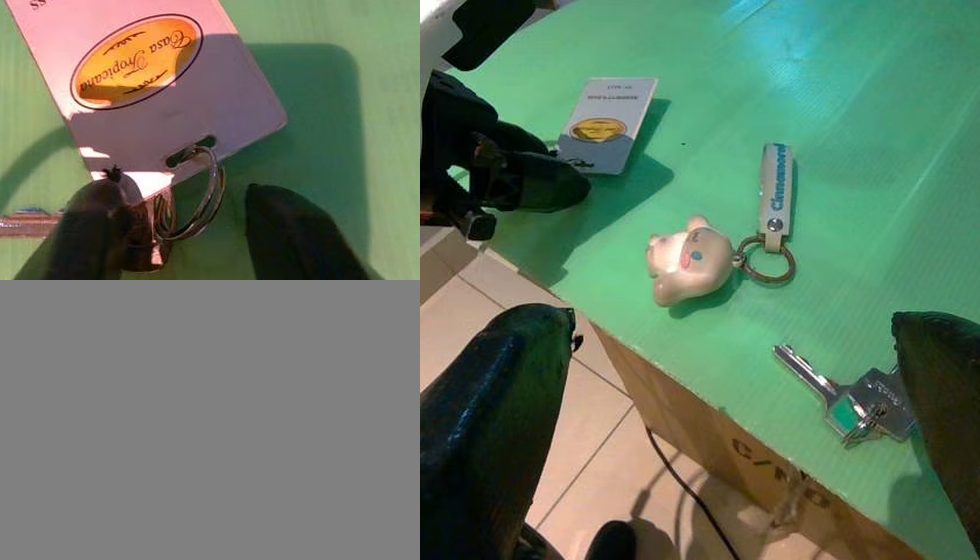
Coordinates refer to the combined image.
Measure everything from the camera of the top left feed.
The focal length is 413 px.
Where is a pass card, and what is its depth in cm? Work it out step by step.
Pixel: (136, 51)
Edges: (48, 89), (216, 0)
Size in pixels = √((216 − 48)² + (89 − 0)²) = 190 px
Real size ≈ 5.1 cm
Depth = focal length × real size ÷ size in pixels = 413 × 5.1 ÷ 190 = 11.1 cm
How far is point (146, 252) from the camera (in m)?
0.099
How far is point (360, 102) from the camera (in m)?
0.108
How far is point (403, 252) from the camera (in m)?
0.098
